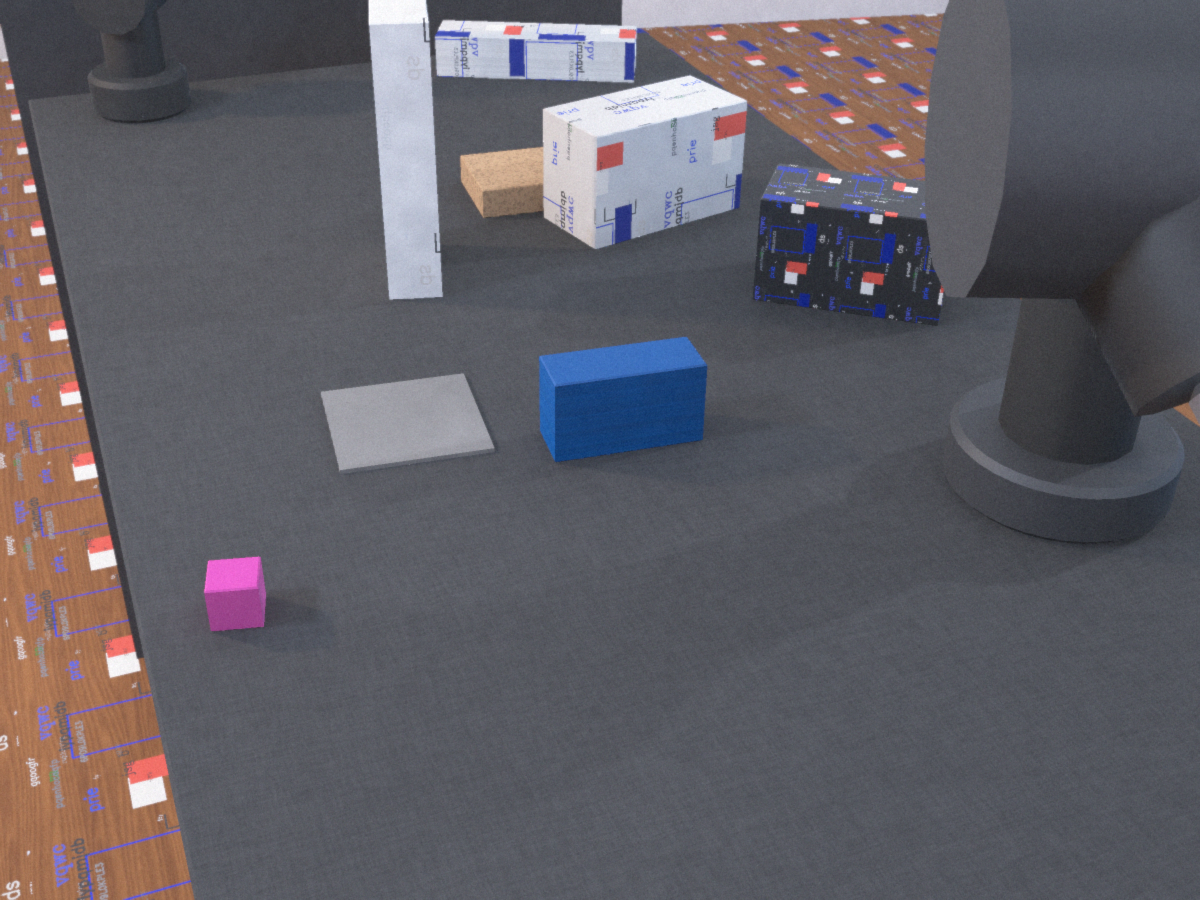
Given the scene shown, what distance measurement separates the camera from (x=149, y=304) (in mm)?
950

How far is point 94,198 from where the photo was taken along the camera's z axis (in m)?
1.09

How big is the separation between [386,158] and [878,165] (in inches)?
93.04

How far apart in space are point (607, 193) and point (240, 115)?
41.3 cm

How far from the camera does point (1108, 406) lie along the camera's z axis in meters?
0.72

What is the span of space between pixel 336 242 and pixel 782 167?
32.4cm

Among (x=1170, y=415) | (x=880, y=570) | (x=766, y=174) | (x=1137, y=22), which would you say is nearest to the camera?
(x=1137, y=22)

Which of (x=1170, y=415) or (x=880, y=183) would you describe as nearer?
(x=1170, y=415)

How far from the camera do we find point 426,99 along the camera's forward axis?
888 millimetres

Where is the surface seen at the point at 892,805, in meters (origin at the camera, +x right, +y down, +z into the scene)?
(0.121, 0.146, 0.589)

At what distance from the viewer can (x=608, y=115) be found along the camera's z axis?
1.02 m

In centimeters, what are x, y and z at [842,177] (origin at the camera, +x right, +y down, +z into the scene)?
(16.3, -18.3, 96.0)

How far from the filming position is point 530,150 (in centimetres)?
113.0

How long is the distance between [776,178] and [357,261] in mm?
298

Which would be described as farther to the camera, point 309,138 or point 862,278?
point 309,138

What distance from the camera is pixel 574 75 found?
1.33 metres

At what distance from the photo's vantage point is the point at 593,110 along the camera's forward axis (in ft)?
3.37

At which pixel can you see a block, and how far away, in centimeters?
[235, 593], 66.3 centimeters
